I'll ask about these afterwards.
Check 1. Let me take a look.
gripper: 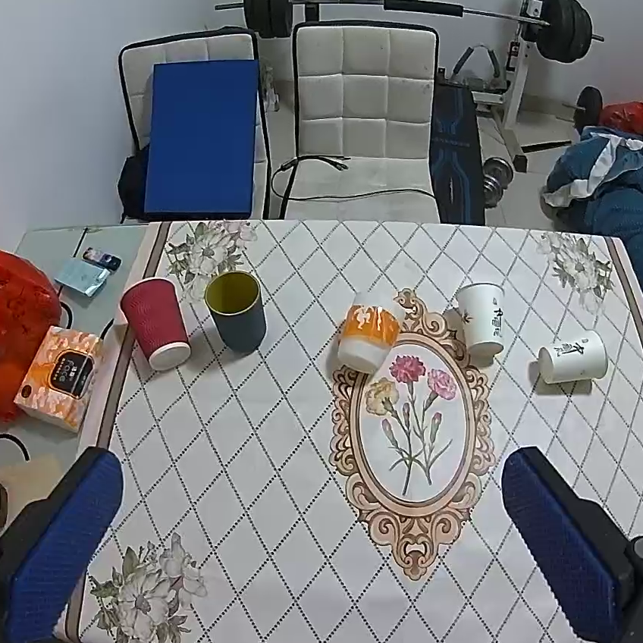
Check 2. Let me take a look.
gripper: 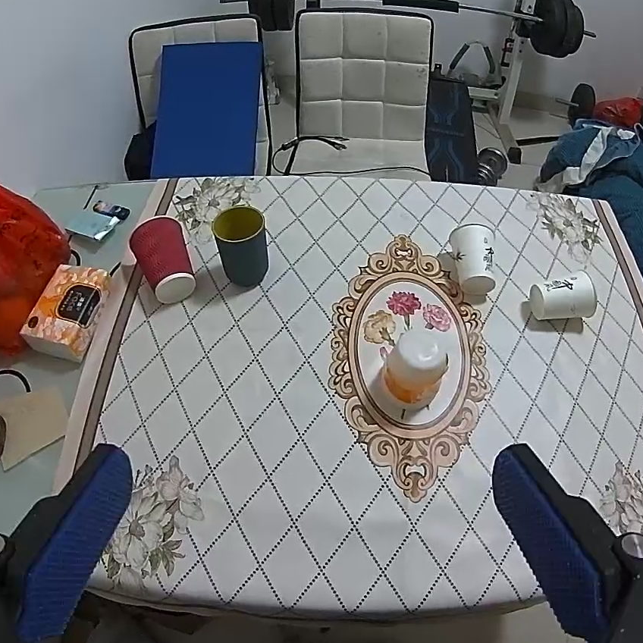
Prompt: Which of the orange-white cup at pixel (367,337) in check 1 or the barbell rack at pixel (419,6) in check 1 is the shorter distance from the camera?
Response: the orange-white cup

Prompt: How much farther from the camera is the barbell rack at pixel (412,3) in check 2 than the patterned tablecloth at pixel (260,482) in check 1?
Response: 45.8 inches

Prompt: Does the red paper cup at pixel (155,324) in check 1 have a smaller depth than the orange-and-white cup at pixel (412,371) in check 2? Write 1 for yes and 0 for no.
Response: 0

